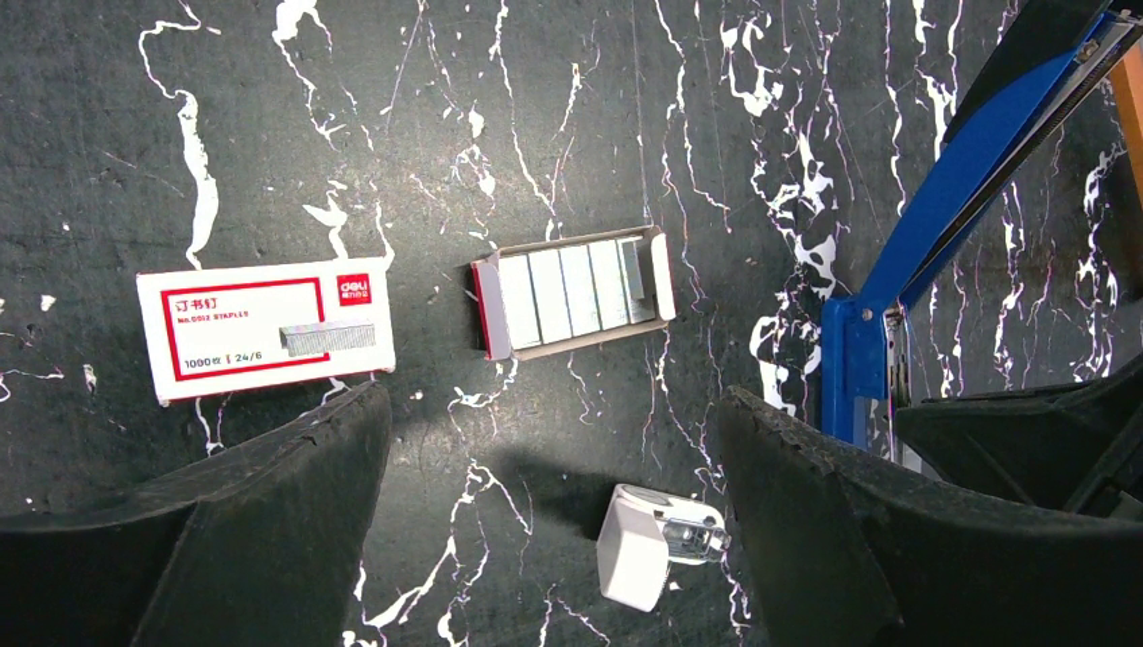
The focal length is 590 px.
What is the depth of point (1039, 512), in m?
0.07
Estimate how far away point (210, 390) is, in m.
0.17
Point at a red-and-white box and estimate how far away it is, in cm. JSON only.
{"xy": [275, 324], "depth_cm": 17.8}
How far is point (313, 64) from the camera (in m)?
0.19
